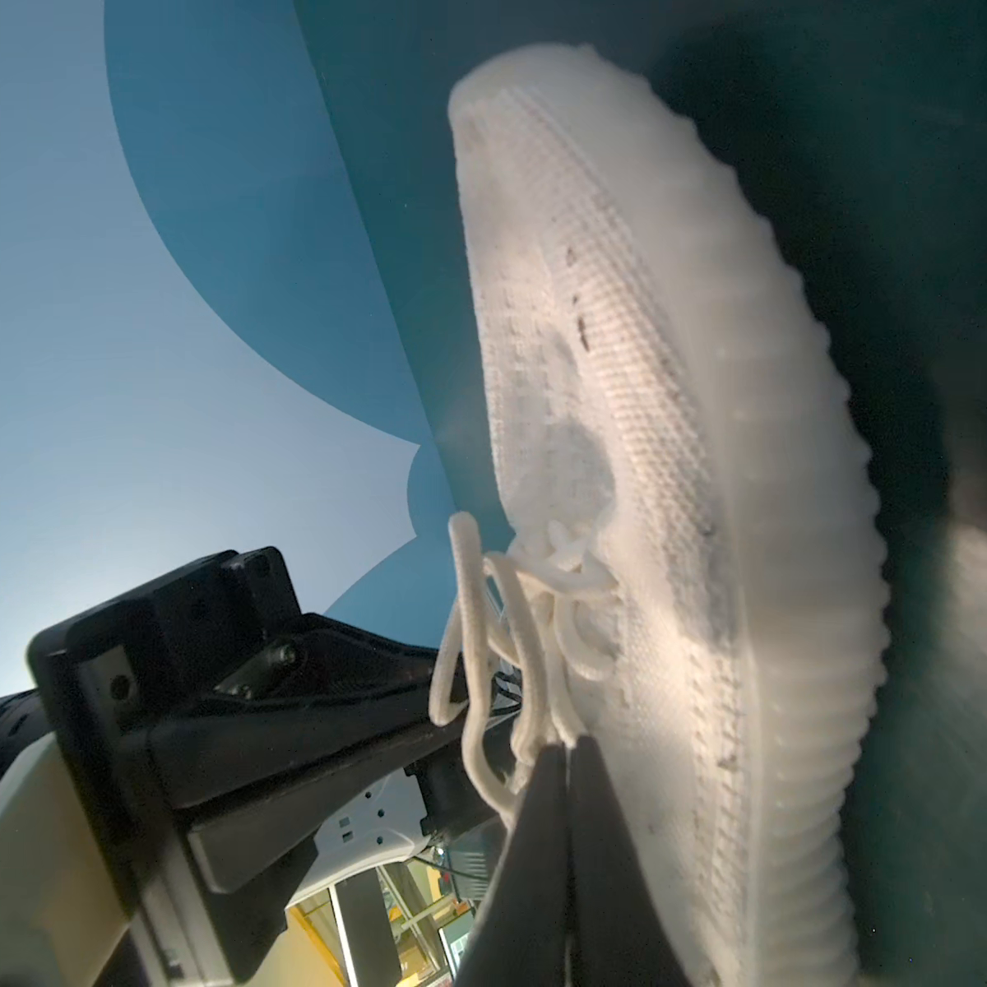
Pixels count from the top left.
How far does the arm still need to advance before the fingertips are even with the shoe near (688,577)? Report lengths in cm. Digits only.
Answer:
1.0
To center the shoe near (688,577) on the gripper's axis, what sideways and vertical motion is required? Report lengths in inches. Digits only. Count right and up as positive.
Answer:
[+0.8, +1.2]
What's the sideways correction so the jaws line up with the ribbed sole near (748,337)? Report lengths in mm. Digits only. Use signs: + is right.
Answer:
+27
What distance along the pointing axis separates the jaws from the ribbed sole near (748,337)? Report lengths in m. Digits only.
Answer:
0.014
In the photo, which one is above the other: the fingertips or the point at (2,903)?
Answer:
the fingertips
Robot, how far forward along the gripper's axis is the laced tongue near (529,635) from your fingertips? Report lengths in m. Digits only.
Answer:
0.024
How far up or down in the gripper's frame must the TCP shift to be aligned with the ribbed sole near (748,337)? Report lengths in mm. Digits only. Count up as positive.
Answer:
+66
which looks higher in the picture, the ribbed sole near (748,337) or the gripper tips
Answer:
the ribbed sole near (748,337)
